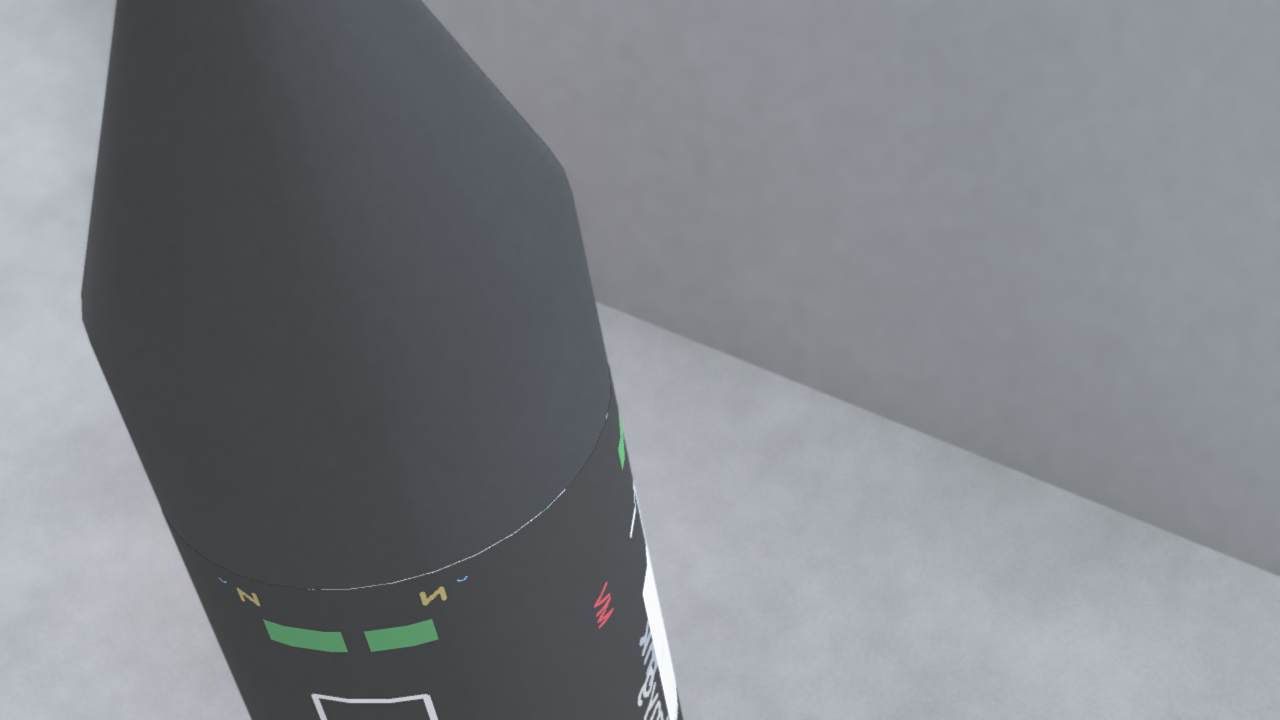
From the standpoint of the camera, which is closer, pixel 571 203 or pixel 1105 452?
pixel 571 203

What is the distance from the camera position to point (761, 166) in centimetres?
50.5

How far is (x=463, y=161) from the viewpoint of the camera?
0.289 m

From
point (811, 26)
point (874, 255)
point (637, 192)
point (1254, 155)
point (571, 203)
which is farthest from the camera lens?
point (637, 192)

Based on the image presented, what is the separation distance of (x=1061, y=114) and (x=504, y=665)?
181 mm

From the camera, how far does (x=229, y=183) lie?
277 mm

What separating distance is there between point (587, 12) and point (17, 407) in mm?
207

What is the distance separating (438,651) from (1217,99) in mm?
192

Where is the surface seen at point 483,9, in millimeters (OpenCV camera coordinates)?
(-40, -91, 536)

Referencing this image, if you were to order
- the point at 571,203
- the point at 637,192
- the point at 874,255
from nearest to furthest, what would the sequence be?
the point at 571,203 < the point at 874,255 < the point at 637,192

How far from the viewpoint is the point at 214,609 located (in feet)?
1.093

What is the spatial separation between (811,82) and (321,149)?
218 mm

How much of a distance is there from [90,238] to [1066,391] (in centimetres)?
25.7

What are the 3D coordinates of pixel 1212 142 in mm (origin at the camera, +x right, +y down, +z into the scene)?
(114, -43, 412)

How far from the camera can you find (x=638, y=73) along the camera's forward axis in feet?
1.681

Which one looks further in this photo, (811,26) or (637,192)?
(637,192)

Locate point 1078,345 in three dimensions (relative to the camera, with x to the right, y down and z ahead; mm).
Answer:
(100, -3, 473)

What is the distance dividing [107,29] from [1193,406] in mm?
436

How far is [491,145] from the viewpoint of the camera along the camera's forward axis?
0.295m

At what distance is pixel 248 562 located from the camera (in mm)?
312

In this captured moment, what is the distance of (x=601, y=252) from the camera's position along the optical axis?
570mm

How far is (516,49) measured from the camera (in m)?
0.538
